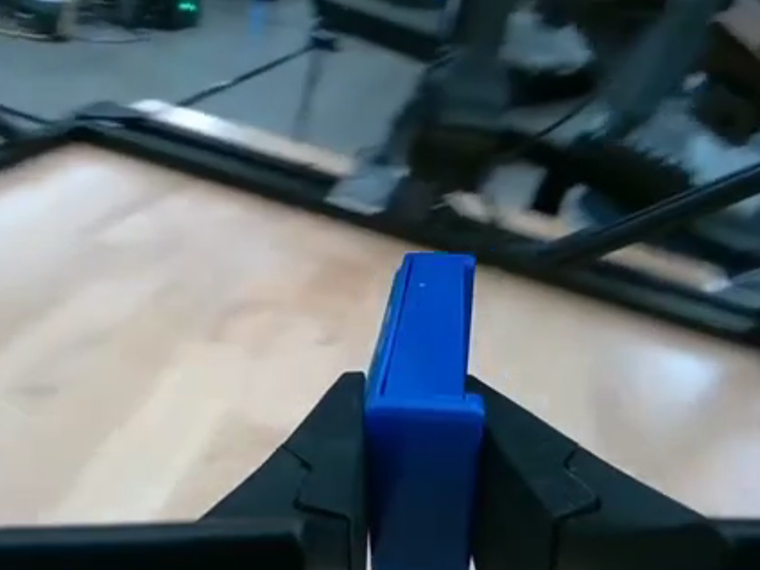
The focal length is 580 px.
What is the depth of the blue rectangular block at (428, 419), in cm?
7.9
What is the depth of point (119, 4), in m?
4.005
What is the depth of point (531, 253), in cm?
55.4
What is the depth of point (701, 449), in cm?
40.4
